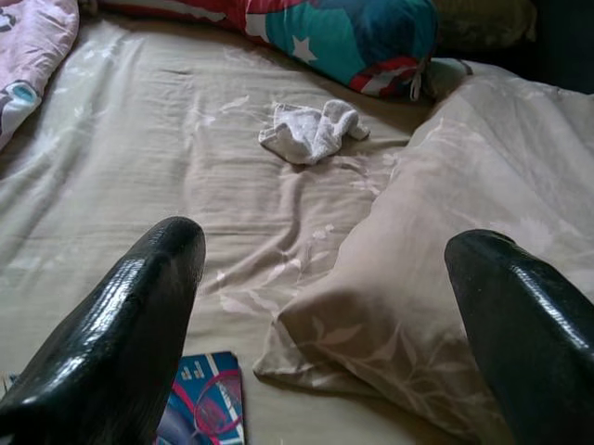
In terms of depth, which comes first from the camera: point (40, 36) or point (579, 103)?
The closer one is point (579, 103).

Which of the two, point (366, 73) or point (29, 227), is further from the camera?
Probably point (366, 73).

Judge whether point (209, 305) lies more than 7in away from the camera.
Yes.

